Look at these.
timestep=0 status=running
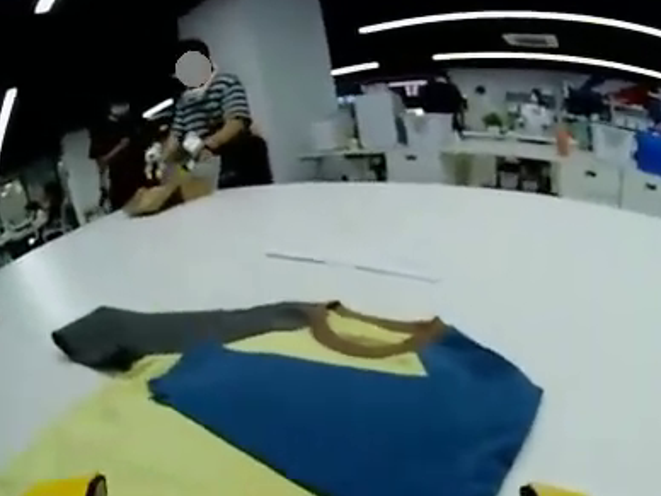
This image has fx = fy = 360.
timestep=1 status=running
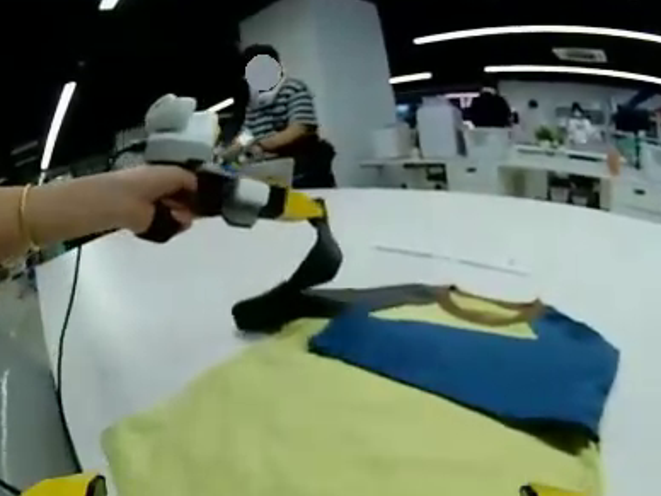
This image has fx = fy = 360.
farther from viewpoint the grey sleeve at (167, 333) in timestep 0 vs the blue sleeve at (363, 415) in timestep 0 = grey sleeve
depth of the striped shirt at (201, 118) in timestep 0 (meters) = 1.650
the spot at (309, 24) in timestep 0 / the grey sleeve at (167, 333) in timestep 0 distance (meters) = 3.732
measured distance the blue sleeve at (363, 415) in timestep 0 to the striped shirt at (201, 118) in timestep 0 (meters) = 1.743
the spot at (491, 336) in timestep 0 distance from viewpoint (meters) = 0.314
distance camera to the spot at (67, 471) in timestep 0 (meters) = 0.189
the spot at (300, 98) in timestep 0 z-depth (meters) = 3.142
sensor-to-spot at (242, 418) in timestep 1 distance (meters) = 0.272
